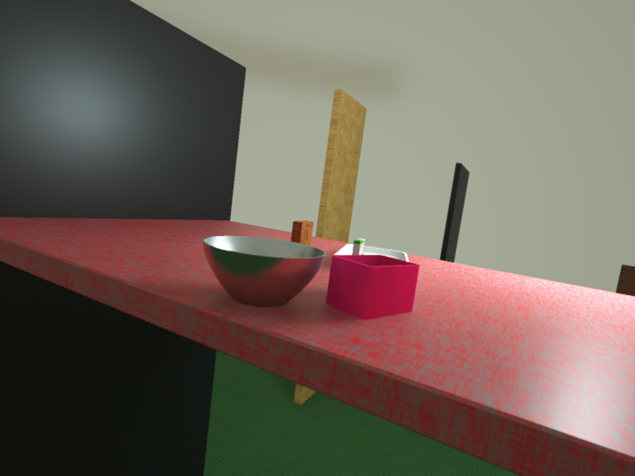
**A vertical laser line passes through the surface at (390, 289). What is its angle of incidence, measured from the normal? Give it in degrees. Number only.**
90

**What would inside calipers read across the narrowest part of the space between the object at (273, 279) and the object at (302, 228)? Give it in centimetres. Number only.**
28.0

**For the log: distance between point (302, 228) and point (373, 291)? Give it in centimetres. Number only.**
37.0

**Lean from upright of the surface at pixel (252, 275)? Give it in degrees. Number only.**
27

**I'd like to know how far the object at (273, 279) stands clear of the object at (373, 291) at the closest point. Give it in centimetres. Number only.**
0.7

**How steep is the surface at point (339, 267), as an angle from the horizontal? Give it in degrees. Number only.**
90

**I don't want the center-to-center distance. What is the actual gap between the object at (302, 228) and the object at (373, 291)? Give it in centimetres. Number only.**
29.1

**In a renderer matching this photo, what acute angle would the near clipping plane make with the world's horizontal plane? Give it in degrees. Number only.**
84

